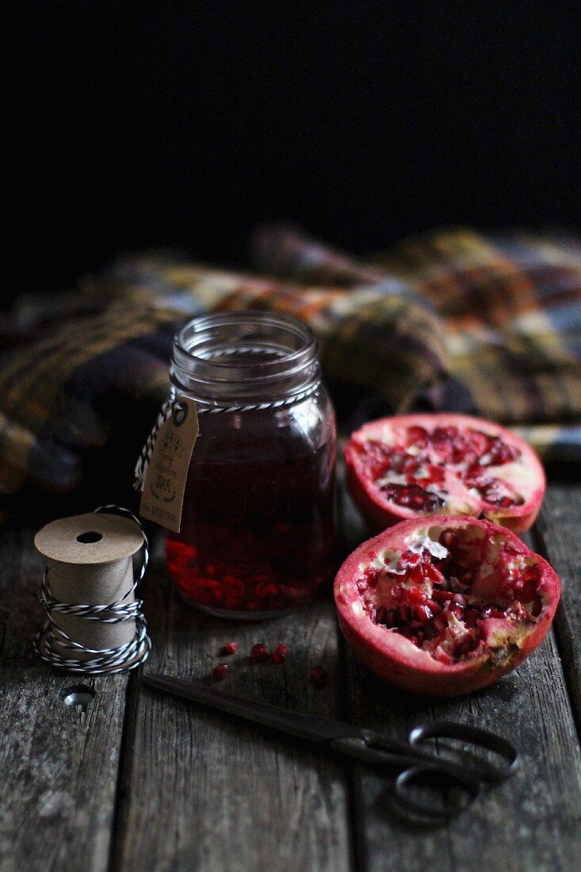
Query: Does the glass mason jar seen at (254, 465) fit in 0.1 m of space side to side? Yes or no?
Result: yes
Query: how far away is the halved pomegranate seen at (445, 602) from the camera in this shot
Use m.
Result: 0.573
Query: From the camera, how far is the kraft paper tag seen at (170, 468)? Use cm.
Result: 60.1
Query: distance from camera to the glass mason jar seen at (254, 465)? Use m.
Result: 0.600
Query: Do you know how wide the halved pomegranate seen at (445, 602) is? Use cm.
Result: 8.9
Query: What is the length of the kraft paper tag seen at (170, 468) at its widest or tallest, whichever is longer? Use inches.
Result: 2.1
